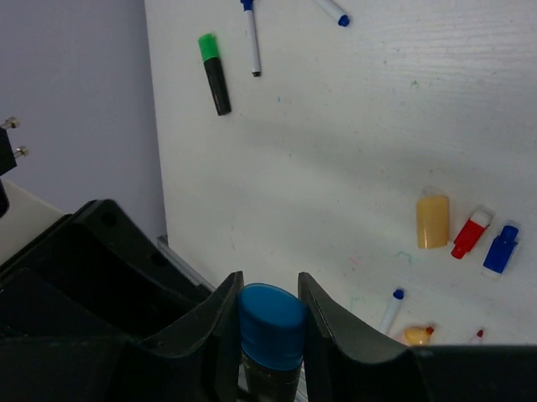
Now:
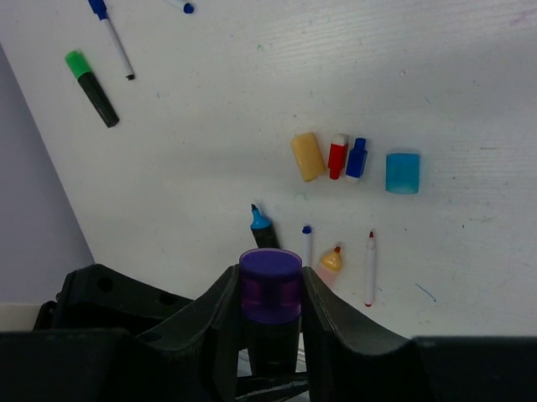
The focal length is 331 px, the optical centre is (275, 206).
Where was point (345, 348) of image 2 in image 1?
on the gripper
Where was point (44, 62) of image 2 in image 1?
[178, 36]
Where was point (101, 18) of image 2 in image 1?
[245, 8]
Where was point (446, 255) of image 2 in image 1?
out of view
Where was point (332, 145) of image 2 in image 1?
[469, 221]
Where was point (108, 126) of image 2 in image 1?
[219, 113]
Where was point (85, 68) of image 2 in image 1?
[214, 52]
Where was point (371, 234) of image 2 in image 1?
[479, 333]
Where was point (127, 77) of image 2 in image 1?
[253, 73]
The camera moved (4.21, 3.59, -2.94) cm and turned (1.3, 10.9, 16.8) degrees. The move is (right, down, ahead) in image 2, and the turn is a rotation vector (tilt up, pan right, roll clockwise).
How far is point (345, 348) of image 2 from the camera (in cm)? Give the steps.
Match in image 1: it moves with the camera, so can't triangulate
Estimated depth ≈ 6.1 cm
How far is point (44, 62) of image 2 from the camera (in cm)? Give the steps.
Match in image 1: (178, 36)
Lens distortion: small
With the camera's turn undone = (178, 36) rotated by (-1.3, -10.9, -16.8) degrees = (57, 78)
Shift in y = 78 - 62 = 16 px
Pixels from centre = 78 - 206 = -128 px
Depth = (focal length · move down - pixels from centre · move ahead) / shift = (331 · 3.59 - (-128) · (-2.94)) / 16 = (1188.29 - 376.32) / 16 = 811.97 / 16 = 50.7 cm
